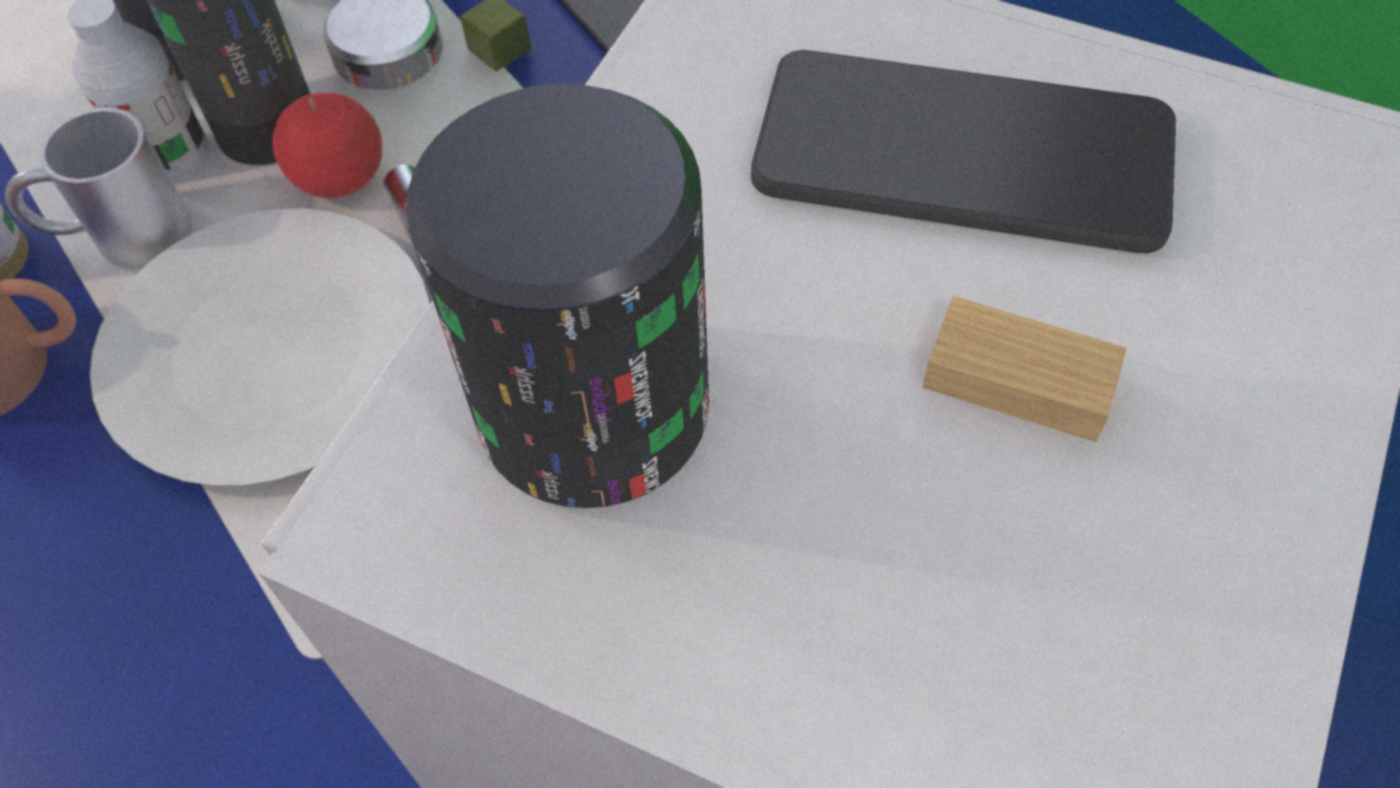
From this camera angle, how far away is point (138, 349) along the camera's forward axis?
83.0cm

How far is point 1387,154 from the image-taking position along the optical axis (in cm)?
45.9

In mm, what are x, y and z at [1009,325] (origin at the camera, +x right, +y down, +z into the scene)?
(98, -22, 404)

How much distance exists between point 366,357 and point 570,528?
47.9 centimetres

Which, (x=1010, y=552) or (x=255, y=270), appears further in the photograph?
(x=255, y=270)

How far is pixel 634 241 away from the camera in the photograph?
305 mm

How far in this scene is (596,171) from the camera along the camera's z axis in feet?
1.04

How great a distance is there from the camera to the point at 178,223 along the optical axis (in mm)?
877

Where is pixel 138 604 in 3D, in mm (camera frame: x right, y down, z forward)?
(-329, 123, 747)

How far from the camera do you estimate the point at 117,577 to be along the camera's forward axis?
0.76 metres

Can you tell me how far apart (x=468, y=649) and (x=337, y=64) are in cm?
70.1

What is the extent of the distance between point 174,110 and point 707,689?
2.285ft

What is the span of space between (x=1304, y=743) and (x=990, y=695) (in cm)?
8.4

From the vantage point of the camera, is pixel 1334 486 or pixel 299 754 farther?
pixel 299 754

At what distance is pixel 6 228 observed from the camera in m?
0.86

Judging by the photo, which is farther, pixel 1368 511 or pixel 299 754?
pixel 299 754

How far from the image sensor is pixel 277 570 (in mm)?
381
